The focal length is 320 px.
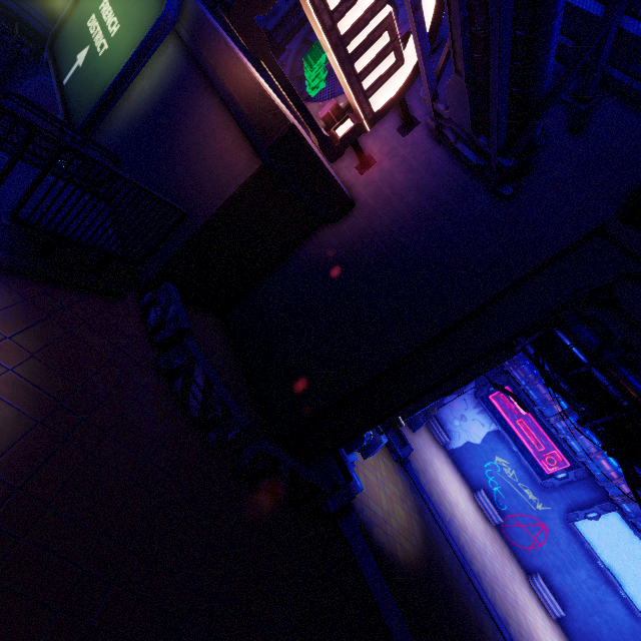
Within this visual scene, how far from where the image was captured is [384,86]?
7.96 metres

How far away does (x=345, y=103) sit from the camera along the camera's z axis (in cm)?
917

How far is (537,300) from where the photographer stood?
7254mm

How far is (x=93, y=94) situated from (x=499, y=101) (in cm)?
1249

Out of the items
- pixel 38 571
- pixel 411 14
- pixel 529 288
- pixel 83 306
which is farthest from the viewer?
pixel 529 288

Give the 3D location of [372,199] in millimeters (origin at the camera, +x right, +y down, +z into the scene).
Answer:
(1482, -3468, 9211)

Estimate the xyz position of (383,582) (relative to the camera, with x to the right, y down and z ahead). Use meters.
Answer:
(1.77, 7.41, 9.07)

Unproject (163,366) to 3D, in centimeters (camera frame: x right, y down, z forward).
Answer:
(-363, 106, 743)

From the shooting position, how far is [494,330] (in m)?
7.55

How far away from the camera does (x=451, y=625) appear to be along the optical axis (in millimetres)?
10594

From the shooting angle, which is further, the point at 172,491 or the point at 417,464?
the point at 417,464

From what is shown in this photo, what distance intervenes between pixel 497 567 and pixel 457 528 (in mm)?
4248

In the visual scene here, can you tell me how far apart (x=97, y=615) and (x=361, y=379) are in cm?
621

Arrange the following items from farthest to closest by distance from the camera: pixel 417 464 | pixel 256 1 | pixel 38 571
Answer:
pixel 417 464
pixel 256 1
pixel 38 571

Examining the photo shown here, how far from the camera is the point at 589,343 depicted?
953cm

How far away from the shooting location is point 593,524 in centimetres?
2042

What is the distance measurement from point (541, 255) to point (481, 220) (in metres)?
1.55

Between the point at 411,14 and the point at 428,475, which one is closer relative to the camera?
the point at 411,14

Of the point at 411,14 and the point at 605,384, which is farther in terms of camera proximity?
the point at 605,384

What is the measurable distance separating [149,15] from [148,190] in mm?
8015

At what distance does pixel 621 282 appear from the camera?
7594 millimetres

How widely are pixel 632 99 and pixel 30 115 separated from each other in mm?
26488

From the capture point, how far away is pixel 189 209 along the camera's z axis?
26.8 feet
